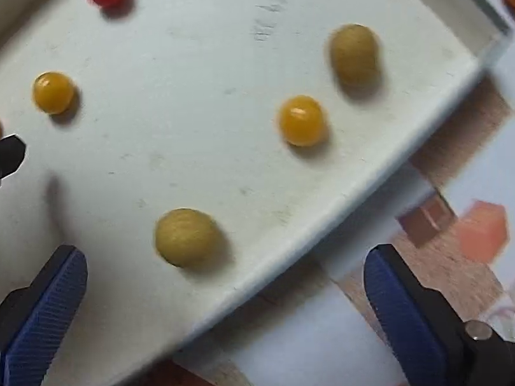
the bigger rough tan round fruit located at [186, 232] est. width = 0.028 m.
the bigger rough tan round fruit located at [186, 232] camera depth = 0.163 m.
